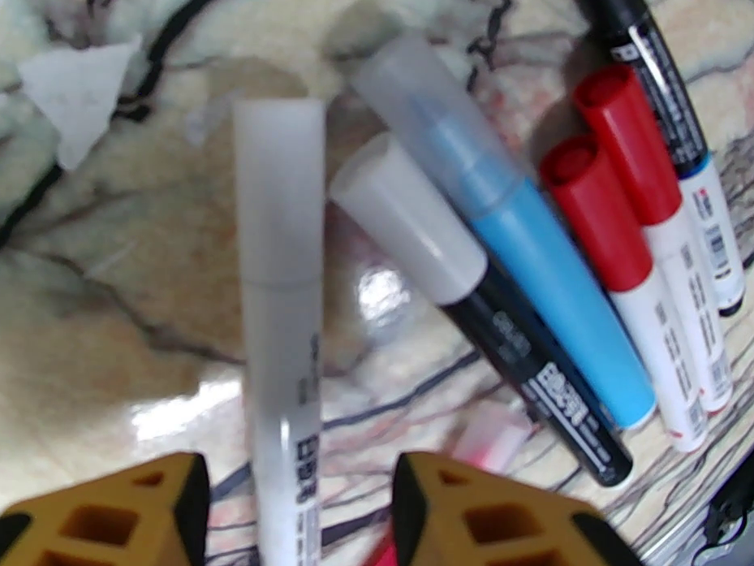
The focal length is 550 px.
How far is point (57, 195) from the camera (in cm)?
9.2
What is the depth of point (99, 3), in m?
0.086
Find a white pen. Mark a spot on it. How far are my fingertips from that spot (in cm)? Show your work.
Where the fingertips would meet: pixel (275, 455), depth ≈ 9.2 cm
White pen: pixel (282, 293), depth ≈ 9.1 cm
Forward = object depth − fingertip depth = 9.1 − 9.2 = -0.1 cm
Right of the fingertips ≈ 0.2 cm
Down from the fingertips ≈ -3.1 cm
Straight-line distance = √(forward² + right² + down²) = √((-0.1)² + 0.2² + (-3.1)²) = 3.1 cm
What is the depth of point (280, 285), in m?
0.091
